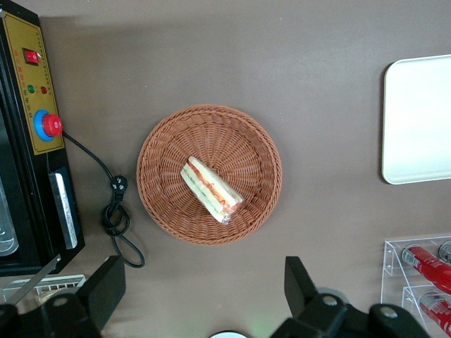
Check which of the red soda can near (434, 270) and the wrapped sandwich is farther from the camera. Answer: the red soda can
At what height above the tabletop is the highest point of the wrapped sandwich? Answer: 13.0 centimetres
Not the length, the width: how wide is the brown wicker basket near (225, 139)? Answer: 28.9 centimetres
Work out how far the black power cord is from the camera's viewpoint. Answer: 62.3 centimetres
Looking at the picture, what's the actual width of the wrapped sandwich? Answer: 5.8 centimetres
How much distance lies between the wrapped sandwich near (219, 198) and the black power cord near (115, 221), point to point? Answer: 27.7 centimetres
